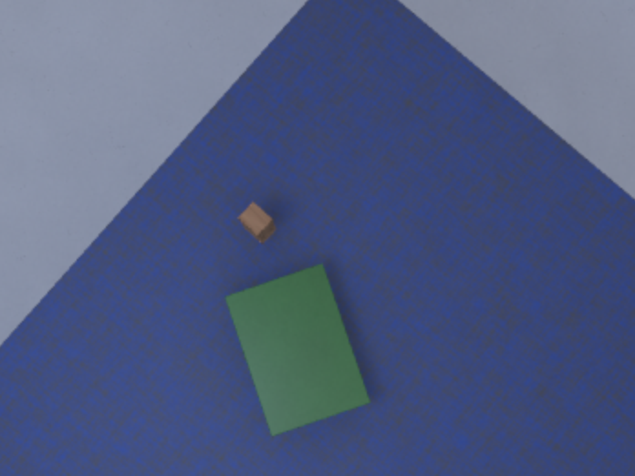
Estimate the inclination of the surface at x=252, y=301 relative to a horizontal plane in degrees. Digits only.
0
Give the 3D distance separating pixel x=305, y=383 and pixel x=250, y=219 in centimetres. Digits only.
20.3
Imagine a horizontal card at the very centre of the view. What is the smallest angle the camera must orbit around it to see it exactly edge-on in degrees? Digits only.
82
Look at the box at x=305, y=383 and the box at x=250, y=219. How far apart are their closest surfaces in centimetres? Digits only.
5.0
